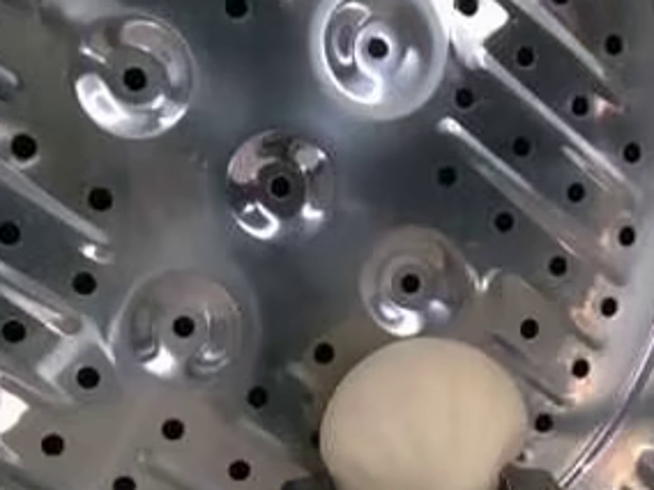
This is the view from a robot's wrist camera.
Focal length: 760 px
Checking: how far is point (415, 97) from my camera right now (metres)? Around 0.233 metres.
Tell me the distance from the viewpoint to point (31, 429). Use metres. Looks like 0.234 metres.
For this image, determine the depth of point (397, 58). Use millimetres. 232 millimetres.
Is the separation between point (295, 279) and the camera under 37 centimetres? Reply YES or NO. YES
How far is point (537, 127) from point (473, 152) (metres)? Just about 0.022 metres.
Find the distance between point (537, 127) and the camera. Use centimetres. I'd estimate 23.8 centimetres.
